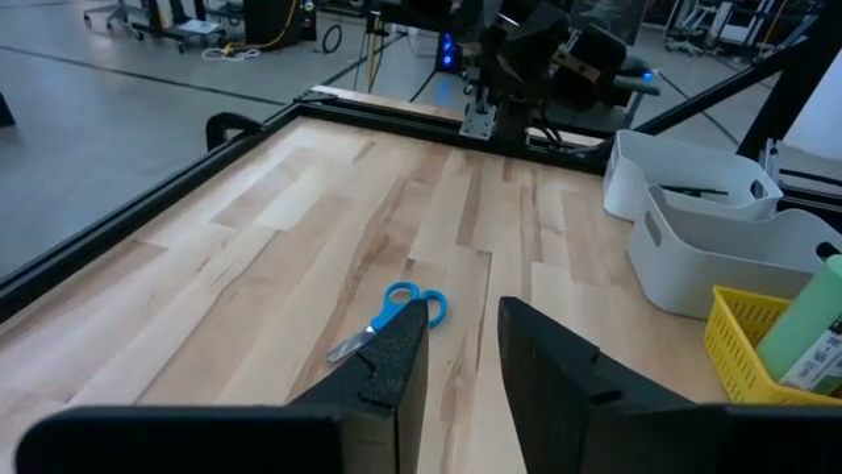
Which way is the scissors near 340,348 from the hand, and how far along each of the hand's axes?
Answer:
80 mm to the left; 145 mm down; 199 mm forward.
The green bottle near 799,348 is on the left or the right of the end effector?
Answer:
Right.
Along the approach direction, how far must the gripper still advance to reach the green bottle near 799,348?
Answer:
157 mm.
I want to point straight at the green bottle near 799,348. In my camera view, up or down?
Answer:
Down.
